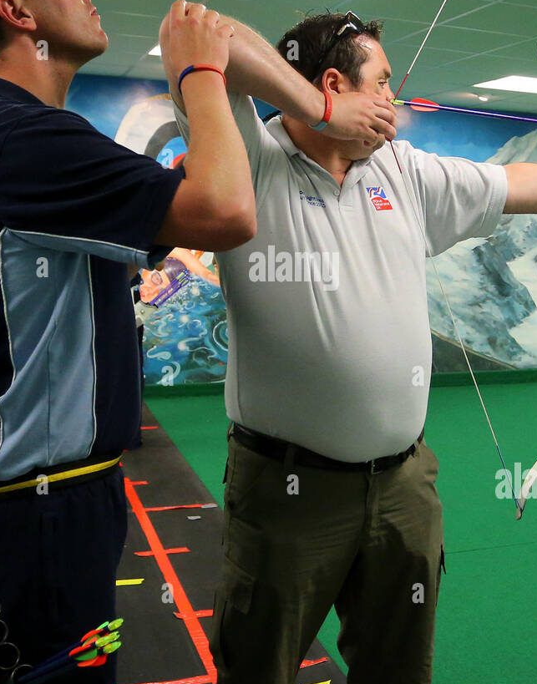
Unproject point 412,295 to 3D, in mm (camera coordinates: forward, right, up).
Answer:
(1361, 248, 81)

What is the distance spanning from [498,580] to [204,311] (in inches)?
169

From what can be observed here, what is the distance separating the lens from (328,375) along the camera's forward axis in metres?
1.27

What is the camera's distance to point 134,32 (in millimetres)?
5161

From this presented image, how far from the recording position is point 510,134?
8.01 metres

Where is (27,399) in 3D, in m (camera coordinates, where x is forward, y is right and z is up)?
(1.03, -0.31, -0.07)

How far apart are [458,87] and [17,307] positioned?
6481 mm

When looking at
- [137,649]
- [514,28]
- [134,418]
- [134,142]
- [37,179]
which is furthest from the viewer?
[134,142]

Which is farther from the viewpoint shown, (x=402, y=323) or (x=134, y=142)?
(x=134, y=142)

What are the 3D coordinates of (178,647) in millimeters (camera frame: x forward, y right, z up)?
(2461, -272, -925)

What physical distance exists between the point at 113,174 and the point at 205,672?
70.2 inches

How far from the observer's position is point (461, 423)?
5.85m

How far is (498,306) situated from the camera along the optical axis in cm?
796

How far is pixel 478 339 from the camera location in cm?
793

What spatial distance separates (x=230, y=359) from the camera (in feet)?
4.55

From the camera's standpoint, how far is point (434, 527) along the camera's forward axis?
1388 mm

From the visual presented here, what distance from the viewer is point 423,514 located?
4.49 ft

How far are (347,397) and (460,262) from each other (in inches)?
267

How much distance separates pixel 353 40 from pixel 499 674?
1.90 m

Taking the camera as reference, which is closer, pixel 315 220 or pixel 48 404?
pixel 48 404

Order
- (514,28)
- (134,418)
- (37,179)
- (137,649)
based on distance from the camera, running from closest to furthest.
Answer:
(37,179)
(134,418)
(137,649)
(514,28)

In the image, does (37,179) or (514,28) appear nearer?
(37,179)

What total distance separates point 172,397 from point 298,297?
560 centimetres
